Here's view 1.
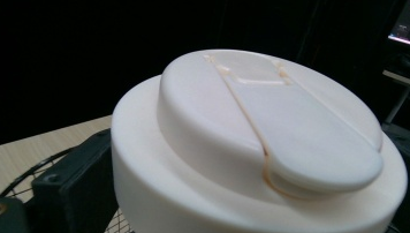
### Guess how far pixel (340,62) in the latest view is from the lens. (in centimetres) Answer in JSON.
{"result_cm": 134}

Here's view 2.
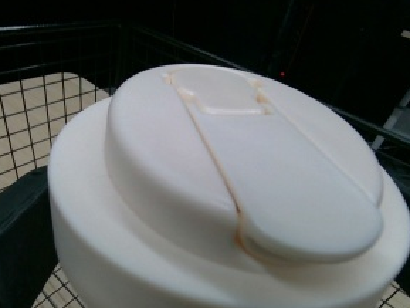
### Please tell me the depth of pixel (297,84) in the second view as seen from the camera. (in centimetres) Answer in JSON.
{"result_cm": 152}

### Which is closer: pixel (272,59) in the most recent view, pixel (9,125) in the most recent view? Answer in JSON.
{"result": "pixel (9,125) in the most recent view"}

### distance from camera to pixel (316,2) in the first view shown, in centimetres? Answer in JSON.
{"result_cm": 126}

